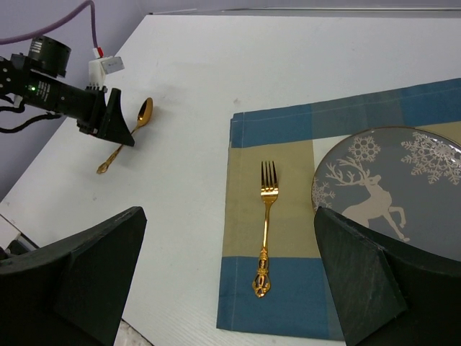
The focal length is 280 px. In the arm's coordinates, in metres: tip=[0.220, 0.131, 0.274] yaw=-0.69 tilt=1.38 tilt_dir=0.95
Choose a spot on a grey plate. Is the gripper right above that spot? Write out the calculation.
Grey plate: pixel (390, 178)
Going straight down, the gripper lands at: (300, 282)
Error right in the image ~ 0.140 m
Error up in the image ~ 0.131 m
Image right, in the arm's axes = (cos(yaw), sin(yaw)) = (cos(-0.69), sin(-0.69)) = (0.771, -0.637)
Image up, in the arm's axes = (-sin(yaw), cos(yaw)) = (0.637, 0.771)
Move = error right * image right + error up * image up = 0.140 * (0.771, -0.637) + 0.131 * (0.637, 0.771) = (0.191, 0.012) m
Target = tip + move = (0.220, 0.131) + (0.191, 0.012) = (0.411, 0.143) m
Length of the move = sqrt(0.191**2 + 0.012**2) = 0.191 m
Lined up (within 0.02 m)? 0.191 >= 0.02, so no
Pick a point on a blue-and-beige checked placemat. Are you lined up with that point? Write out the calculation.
Blue-and-beige checked placemat: pixel (293, 136)
Going straight down, the gripper lands at: (300, 282)
Error right in the image ~ 0.016 m, ignoring height (the point only appears left of the landing spot because of the viewpoint)
Error up in the image ~ 0.237 m
Image right, in the arm's axes = (cos(yaw), sin(yaw)) = (cos(-0.69), sin(-0.69)) = (0.771, -0.637)
Image up, in the arm's axes = (-sin(yaw), cos(yaw)) = (0.637, 0.771)
Move = error right * image right + error up * image up = 0.016 * (0.771, -0.637) + 0.237 * (0.637, 0.771) = (0.163, 0.173) m
Target = tip + move = (0.220, 0.131) + (0.163, 0.173) = (0.383, 0.304) m
Length of the move = sqrt(0.163**2 + 0.173**2) = 0.238 m
Lined up (within 0.02 m)? 0.238 >= 0.02, so no
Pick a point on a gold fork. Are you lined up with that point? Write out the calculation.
Gold fork: pixel (269, 184)
Going straight down, the gripper lands at: (300, 282)
Error right in the image ~ -0.030 m
Error up in the image ~ 0.151 m
Image right, in the arm's axes = (cos(yaw), sin(yaw)) = (cos(-0.69), sin(-0.69)) = (0.771, -0.637)
Image up, in the arm's axes = (-sin(yaw), cos(yaw)) = (0.637, 0.771)
Move = error right * image right + error up * image up = -0.030 * (0.771, -0.637) + 0.151 * (0.637, 0.771) = (0.073, 0.136) m
Target = tip + move = (0.220, 0.131) + (0.073, 0.136) = (0.293, 0.267) m
Length of the move = sqrt(0.073**2 + 0.136**2) = 0.154 m
Lined up (within 0.02 m)? 0.154 >= 0.02, so no
